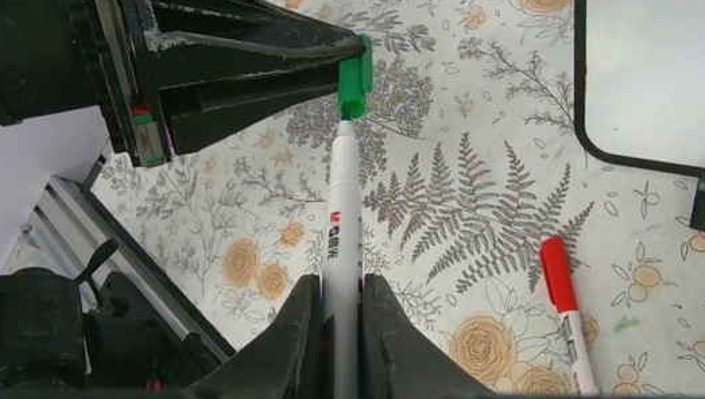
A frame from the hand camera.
Tell me how far into the scene the spot at pixel <394, 325> sits, measured from the camera. I need it in millimetres. Digits only.
Answer:
104
The spot at pixel <66, 142> — depth? I need it in millimetres. Digits only.
Answer:
688
hey which is further back, the spot at pixel <68, 213> or the spot at pixel <282, 152>
Answer:
spot at pixel <68, 213>
Let me know how far beyond the spot at pixel <97, 35> the spot at pixel <213, 210> sits along the viewing direction. I need it in millimetres. Digits only.
Answer:
315
Camera distance of the spot at pixel <332, 113>? I need it in millimetres. Digits only.
Answer:
460
